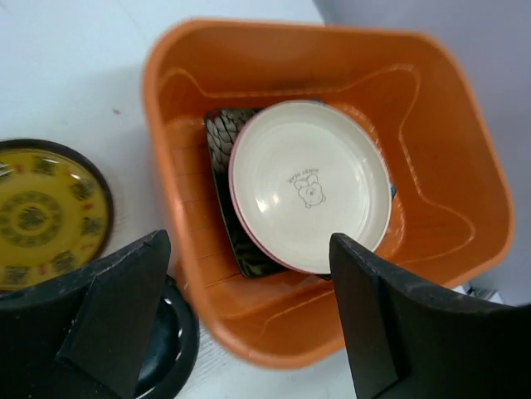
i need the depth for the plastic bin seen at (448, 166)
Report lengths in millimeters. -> Approximately 425 millimeters.
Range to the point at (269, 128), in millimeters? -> The camera is 367 millimeters from the point at (269, 128).
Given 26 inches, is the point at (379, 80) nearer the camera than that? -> yes
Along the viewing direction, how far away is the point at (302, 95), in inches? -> Roughly 16.5 inches.
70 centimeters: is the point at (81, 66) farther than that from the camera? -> no
